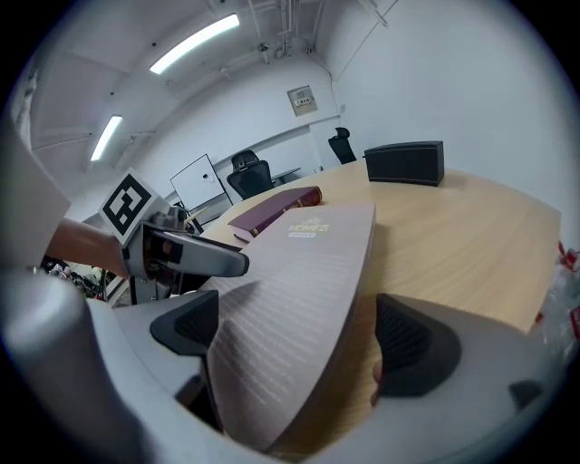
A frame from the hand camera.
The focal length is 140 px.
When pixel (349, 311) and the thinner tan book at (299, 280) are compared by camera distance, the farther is the thinner tan book at (299, 280).
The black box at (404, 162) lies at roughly 264 millimetres from the camera.
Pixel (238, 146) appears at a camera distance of 2332 millimetres.
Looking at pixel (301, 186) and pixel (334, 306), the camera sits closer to pixel (334, 306).
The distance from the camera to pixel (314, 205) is 350 millimetres.
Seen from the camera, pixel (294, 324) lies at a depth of 80 millimetres.
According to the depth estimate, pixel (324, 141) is 2375 millimetres from the camera.
